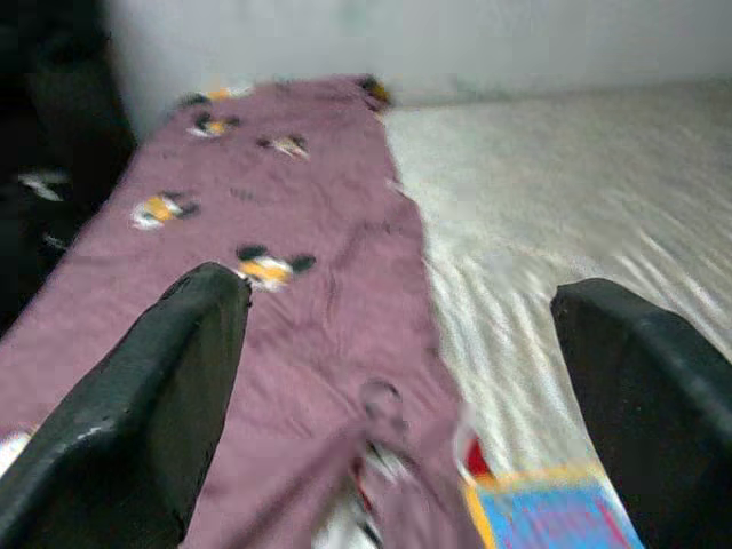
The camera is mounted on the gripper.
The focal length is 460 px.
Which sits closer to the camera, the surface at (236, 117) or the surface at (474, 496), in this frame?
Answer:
It's the surface at (474, 496).
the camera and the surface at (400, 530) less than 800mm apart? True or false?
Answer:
True
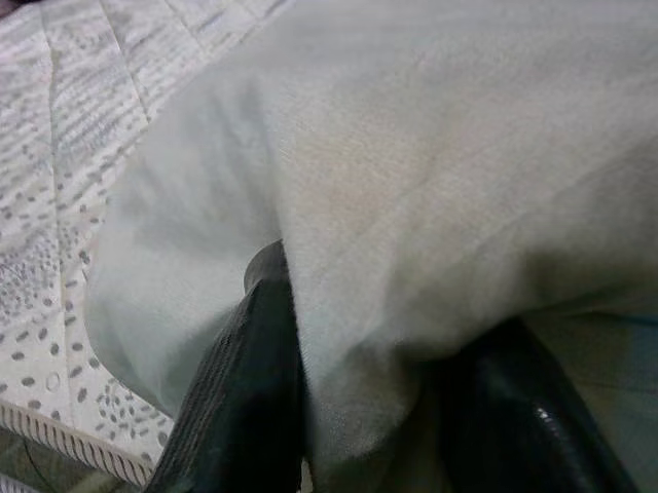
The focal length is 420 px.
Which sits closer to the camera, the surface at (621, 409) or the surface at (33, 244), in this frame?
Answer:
It's the surface at (621, 409).
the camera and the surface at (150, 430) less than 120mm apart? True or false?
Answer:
False
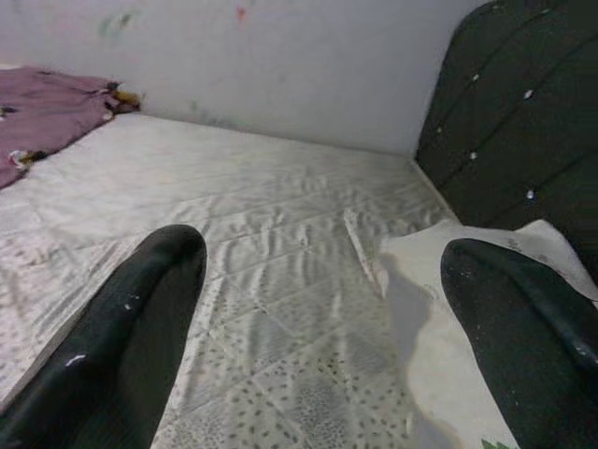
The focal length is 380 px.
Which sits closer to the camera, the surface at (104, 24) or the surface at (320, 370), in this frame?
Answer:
It's the surface at (320, 370).
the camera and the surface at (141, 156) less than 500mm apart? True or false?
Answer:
False
